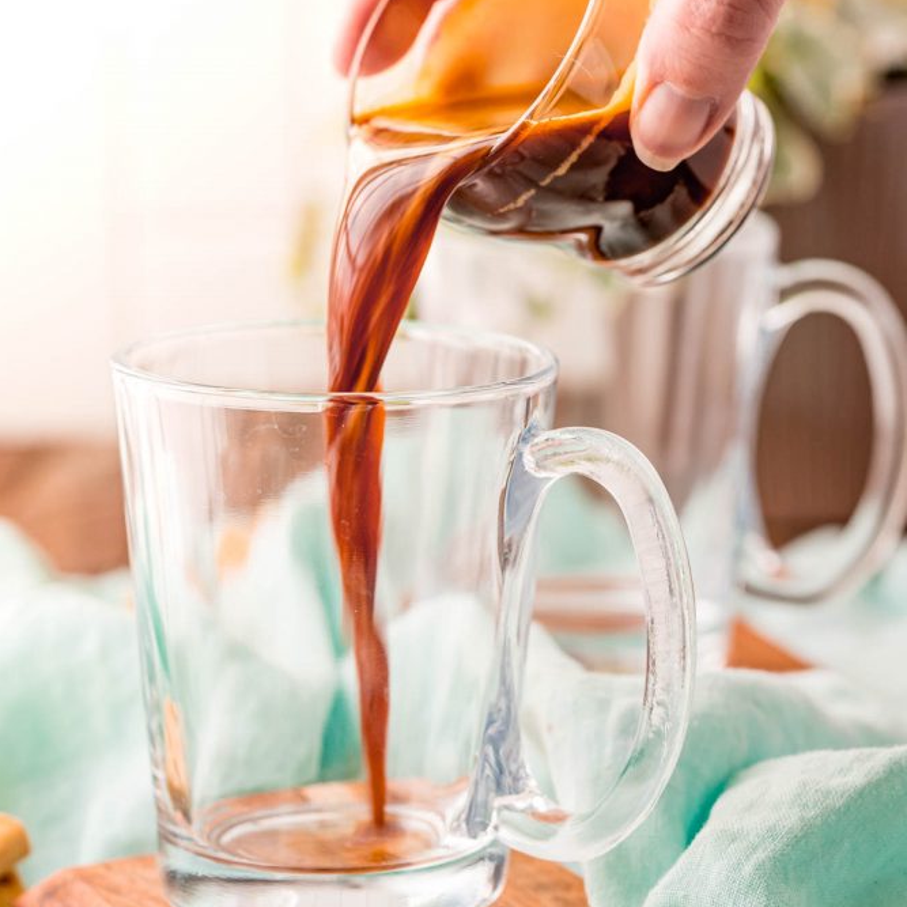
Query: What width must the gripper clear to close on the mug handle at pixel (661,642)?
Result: Looks like 3.4 cm.
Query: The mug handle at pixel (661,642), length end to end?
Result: Probably 7.6 cm.
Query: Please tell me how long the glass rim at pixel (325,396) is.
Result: Around 8.0 cm, longest side.
